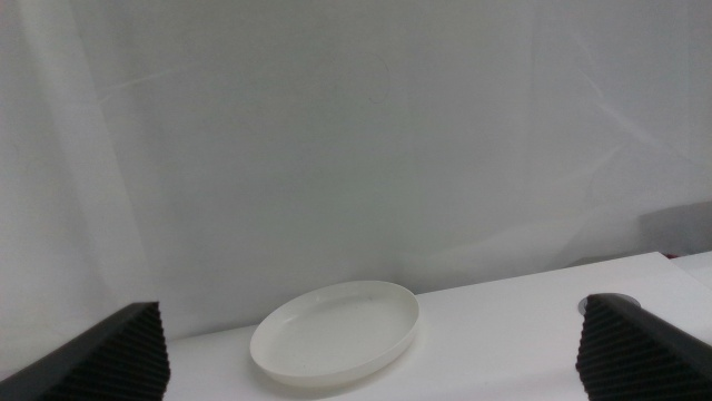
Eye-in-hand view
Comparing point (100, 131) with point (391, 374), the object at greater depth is point (100, 131).
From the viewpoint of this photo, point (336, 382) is 46 centimeters away.
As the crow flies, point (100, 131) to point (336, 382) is 37 centimeters.
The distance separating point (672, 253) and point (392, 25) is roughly 46 centimeters.
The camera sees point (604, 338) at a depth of 11 centimeters.
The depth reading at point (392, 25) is 54 centimeters.
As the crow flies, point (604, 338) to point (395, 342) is 42 centimeters.
